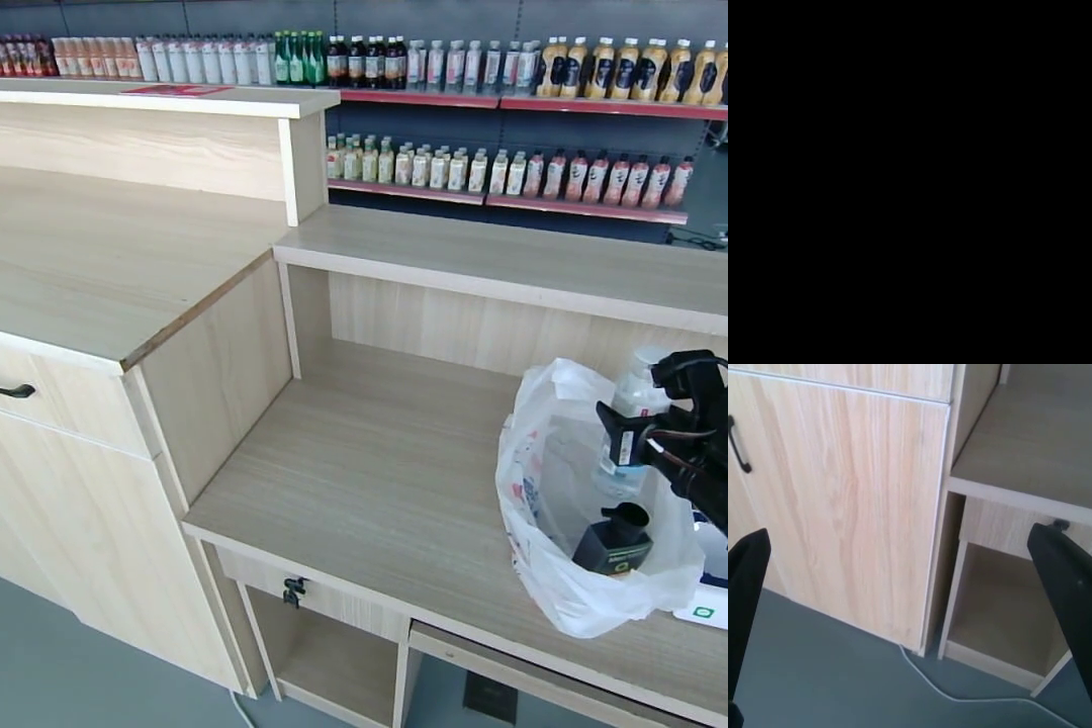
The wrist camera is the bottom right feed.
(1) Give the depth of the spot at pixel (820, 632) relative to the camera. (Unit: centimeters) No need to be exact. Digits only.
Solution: 99
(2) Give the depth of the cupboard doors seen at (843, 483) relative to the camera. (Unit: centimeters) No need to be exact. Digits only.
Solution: 58
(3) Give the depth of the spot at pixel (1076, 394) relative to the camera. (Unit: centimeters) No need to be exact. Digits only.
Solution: 67
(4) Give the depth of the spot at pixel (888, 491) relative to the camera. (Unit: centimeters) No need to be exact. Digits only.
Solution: 57
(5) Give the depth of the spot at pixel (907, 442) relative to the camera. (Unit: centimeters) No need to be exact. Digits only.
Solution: 49
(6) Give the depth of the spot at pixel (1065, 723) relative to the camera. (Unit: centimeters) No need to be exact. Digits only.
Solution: 91
